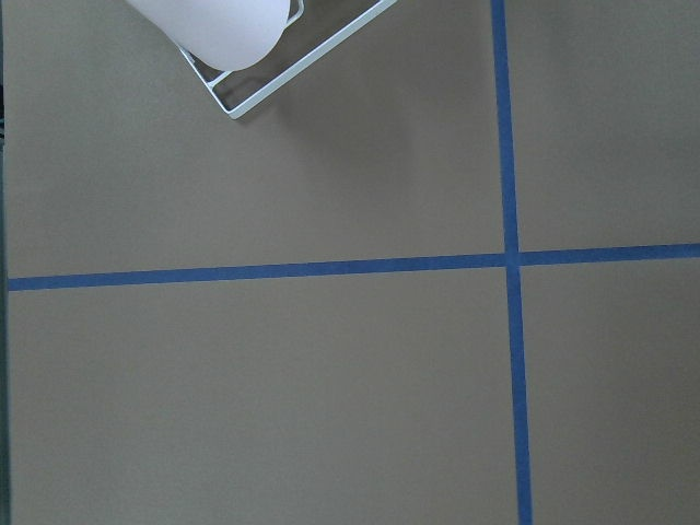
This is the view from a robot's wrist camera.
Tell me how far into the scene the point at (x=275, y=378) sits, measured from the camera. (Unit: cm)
The distance from the camera to the point at (x=275, y=378) is 37.4 centimeters.

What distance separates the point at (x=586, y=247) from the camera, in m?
Looking through the camera, the point at (x=586, y=247) is about 0.358 meters away.

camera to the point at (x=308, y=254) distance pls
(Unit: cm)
In this image, the depth of the point at (x=308, y=254) is roughly 37.4 centimeters.

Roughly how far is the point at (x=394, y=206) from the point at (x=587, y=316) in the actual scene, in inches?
distance from the point at (x=394, y=206) to the point at (x=587, y=316) is roughly 6.2 inches

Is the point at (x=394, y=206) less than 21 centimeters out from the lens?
No

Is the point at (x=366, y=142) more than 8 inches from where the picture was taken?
Yes

